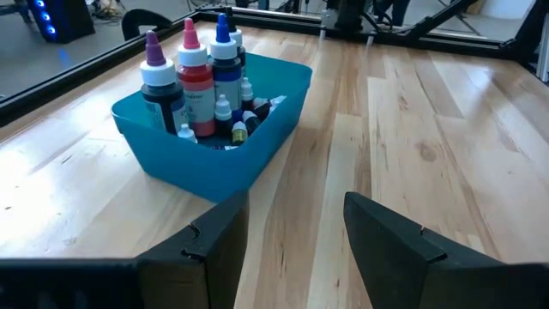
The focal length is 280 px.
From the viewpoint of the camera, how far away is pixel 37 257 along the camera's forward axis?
0.195m

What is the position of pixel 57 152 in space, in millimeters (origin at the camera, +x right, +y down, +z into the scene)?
(-223, -5, 281)

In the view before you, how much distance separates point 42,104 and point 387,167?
422 millimetres

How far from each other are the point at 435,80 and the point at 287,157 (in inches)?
13.83

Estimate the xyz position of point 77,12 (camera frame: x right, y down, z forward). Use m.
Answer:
(-2.052, -1.493, 2.837)

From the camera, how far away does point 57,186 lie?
0.808 feet

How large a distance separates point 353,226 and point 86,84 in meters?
0.444

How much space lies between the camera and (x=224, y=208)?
86mm

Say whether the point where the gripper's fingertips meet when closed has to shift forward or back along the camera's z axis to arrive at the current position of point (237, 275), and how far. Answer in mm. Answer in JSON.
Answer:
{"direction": "back", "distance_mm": 23}

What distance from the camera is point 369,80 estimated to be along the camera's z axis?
467 millimetres

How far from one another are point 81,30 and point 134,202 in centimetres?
359.0

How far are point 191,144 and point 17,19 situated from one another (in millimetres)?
4583

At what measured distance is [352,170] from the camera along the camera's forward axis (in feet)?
0.937

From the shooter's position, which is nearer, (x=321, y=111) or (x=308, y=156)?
(x=308, y=156)

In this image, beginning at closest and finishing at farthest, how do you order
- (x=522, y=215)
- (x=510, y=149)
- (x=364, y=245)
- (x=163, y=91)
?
(x=364, y=245), (x=163, y=91), (x=522, y=215), (x=510, y=149)

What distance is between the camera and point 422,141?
335 mm

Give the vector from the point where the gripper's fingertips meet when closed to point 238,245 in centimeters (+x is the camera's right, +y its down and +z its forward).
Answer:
(-2.2, 0.8, -2.5)

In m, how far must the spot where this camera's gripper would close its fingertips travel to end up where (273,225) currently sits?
0.124

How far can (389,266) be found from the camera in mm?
74

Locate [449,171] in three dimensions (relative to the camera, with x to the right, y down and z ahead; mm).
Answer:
(183, 15, 293)

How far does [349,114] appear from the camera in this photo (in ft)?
1.225

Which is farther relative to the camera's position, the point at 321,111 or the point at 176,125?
the point at 321,111

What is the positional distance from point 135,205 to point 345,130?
24.4 centimetres

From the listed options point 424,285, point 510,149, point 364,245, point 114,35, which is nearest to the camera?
point 424,285

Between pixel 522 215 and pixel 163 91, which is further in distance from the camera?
pixel 522 215

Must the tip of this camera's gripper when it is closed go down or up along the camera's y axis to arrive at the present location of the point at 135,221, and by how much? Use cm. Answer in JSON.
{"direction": "down", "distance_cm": 3.2}

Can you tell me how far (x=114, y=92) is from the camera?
0.384m
